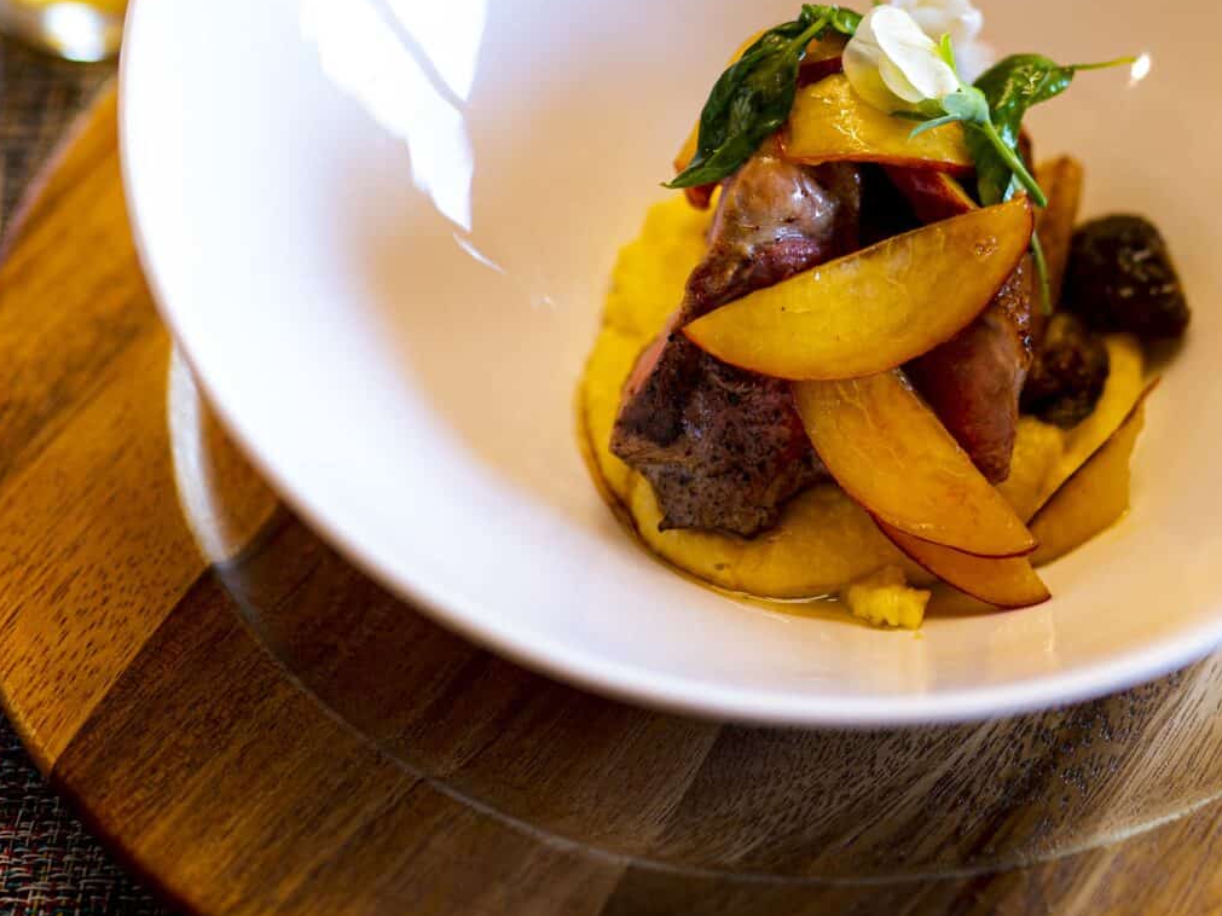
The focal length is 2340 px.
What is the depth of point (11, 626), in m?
0.469
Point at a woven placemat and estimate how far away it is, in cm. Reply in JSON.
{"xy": [53, 886], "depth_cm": 44.8}
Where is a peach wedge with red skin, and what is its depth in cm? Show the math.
Position in the image: (873, 300)
Opposite edges: (719, 357), (1029, 241)
Size in the image = sqrt((1029 - 719)**2 + (357 - 241)**2) = 331 px
Physical size ~ 6.5 cm
Depth = focal length * physical size / size in the image = 2340 * 6.5 / 331 = 46.0 cm
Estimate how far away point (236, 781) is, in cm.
44.1
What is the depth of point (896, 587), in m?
0.463
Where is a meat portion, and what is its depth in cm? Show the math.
Position in the image: (719, 401)
Opposite edges: (684, 526), (788, 164)
Size in the image = sqrt((788 - 684)**2 + (526 - 164)**2) = 377 px
Physical size ~ 7.4 cm
Depth = focal length * physical size / size in the image = 2340 * 7.4 / 377 = 45.9 cm
